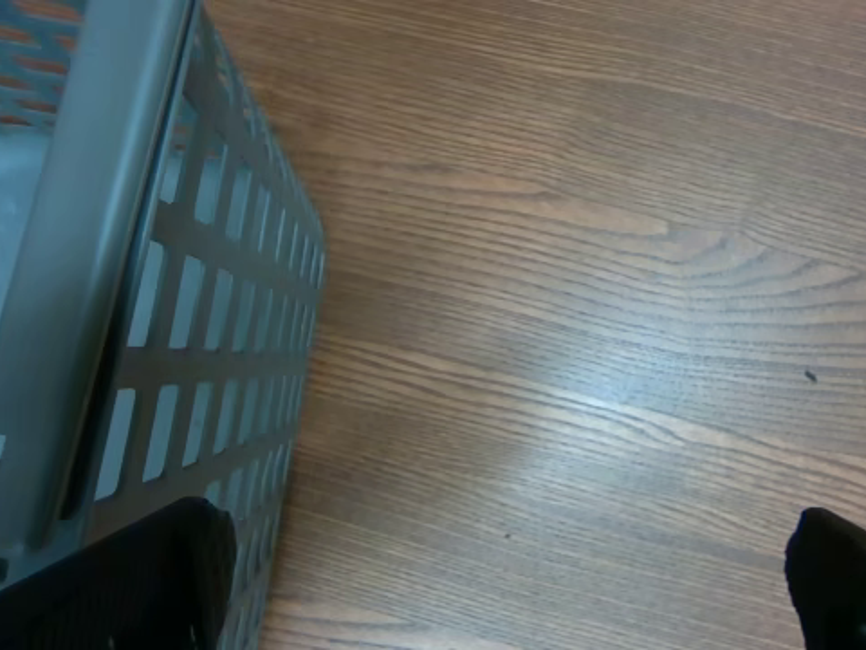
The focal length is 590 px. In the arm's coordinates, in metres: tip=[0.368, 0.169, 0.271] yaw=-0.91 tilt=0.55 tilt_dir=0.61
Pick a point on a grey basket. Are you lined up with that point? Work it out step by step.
Grey basket: at (125, 232)
Going straight down, the gripper lands at: (490, 423)
Gap right in the picture ≈ -0.069 m
Gap up in the picture ≈ 0.051 m
Picture right, in the arm's axes = (cos(yaw), sin(yaw)) = (cos(-0.91), sin(-0.91)) = (0.614, -0.790)
Picture up, in the arm's axes = (-sin(yaw), cos(yaw)) = (0.790, 0.614)
Move = gap right × picture right + gap up × picture up = -0.069 × (0.614, -0.790) + 0.051 × (0.790, 0.614) = (-0.002, 0.086) m
Goal = tip + move = (0.368, 0.169) + (-0.002, 0.086) = (0.366, 0.255) m
Length of the move = √((-0.002)² + 0.086²) = 0.086 m
Lined up (within 0.02 m)? 0.086 ≥ 0.02, so no
